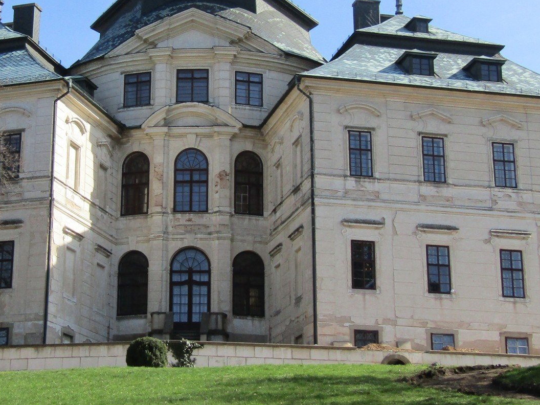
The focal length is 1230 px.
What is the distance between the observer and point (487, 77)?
4377cm

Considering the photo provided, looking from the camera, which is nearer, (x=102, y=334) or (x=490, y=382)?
(x=490, y=382)

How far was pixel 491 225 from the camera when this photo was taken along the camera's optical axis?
4106cm

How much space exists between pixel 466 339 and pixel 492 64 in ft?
34.1

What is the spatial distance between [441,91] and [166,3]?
1242cm

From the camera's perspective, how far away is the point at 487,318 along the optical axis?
1573 inches

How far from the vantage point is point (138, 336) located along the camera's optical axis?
4284 cm

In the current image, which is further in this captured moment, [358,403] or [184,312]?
[184,312]

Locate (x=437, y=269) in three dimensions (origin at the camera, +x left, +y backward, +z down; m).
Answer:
(-5.39, -40.17, 2.16)

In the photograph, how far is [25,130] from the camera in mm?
40677

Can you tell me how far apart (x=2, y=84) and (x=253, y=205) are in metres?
10.3

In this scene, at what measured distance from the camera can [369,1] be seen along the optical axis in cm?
4945

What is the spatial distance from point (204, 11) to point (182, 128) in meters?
4.84

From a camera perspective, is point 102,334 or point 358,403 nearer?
point 358,403

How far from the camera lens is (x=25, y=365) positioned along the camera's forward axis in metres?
32.9

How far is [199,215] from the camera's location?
4438 centimetres

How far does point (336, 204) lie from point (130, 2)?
48.8 feet

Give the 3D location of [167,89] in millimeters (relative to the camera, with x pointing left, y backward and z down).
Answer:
(3835, -45660, -4240)

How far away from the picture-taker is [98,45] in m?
49.0

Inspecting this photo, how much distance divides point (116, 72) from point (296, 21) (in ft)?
27.6

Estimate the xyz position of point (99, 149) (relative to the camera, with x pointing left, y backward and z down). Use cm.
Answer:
(614, -4397, -191)
